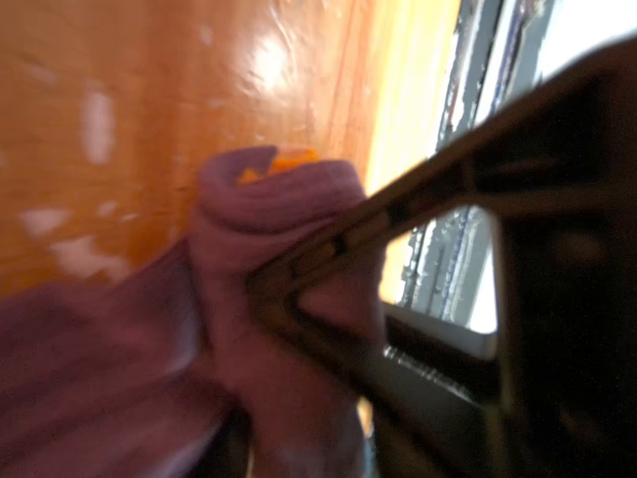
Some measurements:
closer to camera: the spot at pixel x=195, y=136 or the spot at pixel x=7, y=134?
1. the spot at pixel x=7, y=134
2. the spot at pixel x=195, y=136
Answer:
1. the spot at pixel x=7, y=134
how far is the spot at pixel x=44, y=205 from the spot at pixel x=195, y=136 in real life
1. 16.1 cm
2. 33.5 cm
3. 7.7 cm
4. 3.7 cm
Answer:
4. 3.7 cm
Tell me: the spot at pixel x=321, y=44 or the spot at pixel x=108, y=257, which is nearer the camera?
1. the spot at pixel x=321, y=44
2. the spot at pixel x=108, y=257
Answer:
2. the spot at pixel x=108, y=257
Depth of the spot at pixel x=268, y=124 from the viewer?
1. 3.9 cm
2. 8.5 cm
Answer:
2. 8.5 cm
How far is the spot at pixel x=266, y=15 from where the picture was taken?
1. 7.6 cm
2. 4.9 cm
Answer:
1. 7.6 cm
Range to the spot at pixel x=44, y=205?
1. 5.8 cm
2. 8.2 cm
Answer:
1. 5.8 cm
